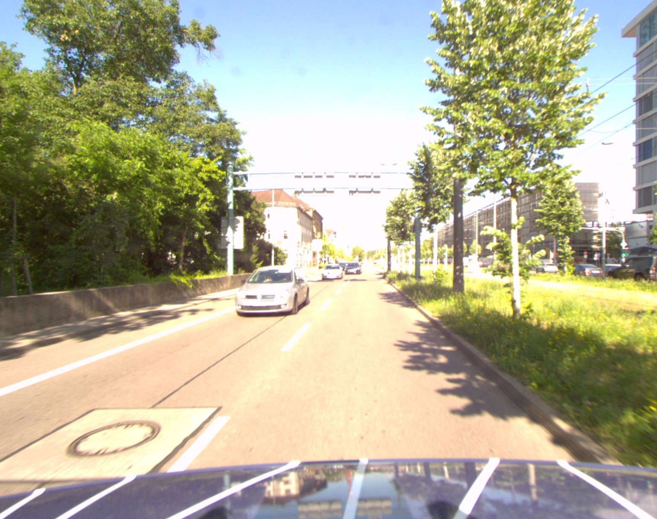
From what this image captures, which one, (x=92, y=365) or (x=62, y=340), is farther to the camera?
(x=62, y=340)

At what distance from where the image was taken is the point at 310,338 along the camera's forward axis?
852 cm

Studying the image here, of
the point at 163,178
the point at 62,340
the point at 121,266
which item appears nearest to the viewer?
the point at 62,340

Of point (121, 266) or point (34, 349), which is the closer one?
point (34, 349)

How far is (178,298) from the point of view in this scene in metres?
15.9

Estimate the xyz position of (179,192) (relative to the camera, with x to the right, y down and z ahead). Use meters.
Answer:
(-7.95, -3.61, 21.97)

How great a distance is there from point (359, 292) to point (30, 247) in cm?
1354

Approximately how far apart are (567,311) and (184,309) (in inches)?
476

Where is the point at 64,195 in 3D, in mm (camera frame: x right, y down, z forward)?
(-9395, -2276, 14984)

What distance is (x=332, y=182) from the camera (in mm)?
23297

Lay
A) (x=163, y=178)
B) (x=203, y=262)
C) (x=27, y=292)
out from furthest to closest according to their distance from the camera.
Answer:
(x=203, y=262) → (x=163, y=178) → (x=27, y=292)

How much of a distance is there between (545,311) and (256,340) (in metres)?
6.77

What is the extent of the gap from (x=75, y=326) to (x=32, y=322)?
52.7 inches

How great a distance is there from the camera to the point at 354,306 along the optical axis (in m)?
14.3

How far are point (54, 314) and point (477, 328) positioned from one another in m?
9.73

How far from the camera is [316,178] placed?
23.4 m

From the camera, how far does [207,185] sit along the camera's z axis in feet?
71.8

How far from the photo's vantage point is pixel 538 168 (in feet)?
26.0

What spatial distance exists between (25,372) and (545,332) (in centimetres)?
957

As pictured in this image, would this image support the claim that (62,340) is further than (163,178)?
No

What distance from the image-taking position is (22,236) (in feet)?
48.7

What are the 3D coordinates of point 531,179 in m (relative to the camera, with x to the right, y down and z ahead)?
(4.04, -1.57, 7.32)

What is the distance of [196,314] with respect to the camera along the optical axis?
13383 millimetres
